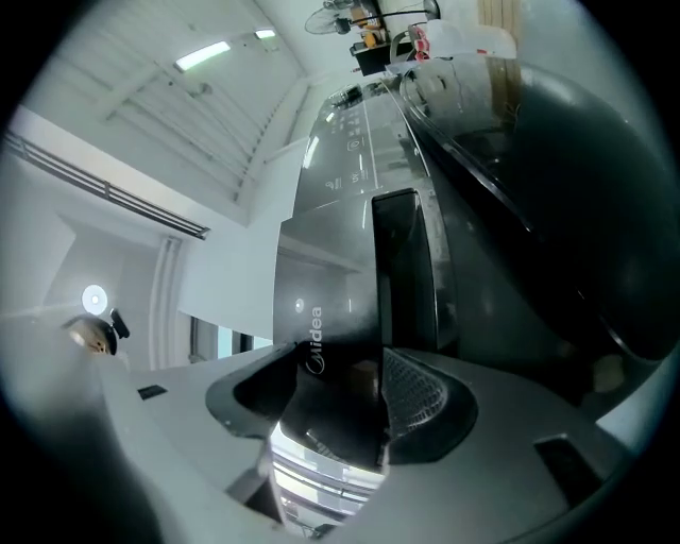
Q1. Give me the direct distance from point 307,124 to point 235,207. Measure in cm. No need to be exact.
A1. approx. 211cm

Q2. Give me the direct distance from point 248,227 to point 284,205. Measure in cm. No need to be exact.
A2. approx. 57cm

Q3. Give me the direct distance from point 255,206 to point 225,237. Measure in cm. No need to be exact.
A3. approx. 64cm

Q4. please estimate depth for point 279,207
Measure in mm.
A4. approx. 1602mm

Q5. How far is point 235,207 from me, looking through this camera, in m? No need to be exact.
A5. approx. 1.60m

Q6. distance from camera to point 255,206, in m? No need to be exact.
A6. approx. 1.81m

